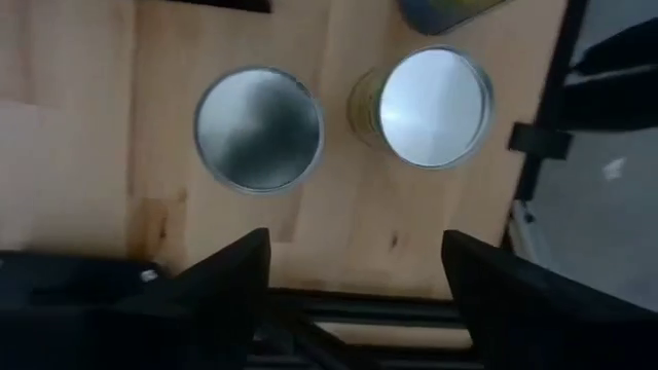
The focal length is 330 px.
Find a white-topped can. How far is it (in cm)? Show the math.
Pixel: (432, 94)
Edge pixels: (399, 155), (450, 46)
Size in the image = sqrt((450 - 399)^2 + (155 - 46)^2) = 120 px
True size ≈ 6.6 cm
Depth = focal length * true size / size in the image = 330 * 6.6 / 120 = 18.1 cm
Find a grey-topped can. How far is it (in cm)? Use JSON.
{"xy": [258, 127], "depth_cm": 17.4}
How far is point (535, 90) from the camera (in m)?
0.29
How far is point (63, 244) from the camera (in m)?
0.26
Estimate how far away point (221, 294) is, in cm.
6.7
